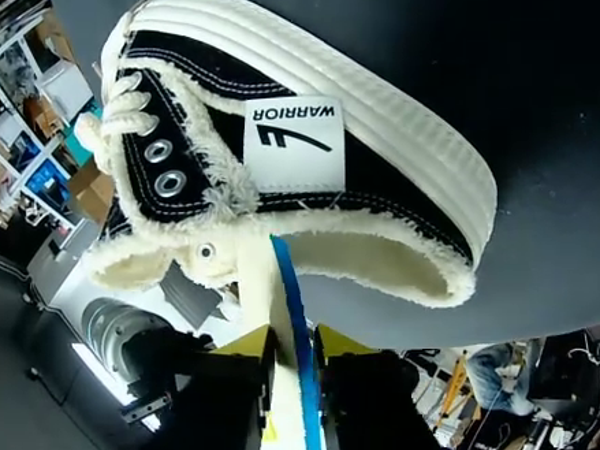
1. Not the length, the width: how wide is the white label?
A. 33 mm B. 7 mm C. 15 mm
A
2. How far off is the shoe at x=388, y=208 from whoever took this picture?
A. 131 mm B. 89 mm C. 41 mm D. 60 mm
B
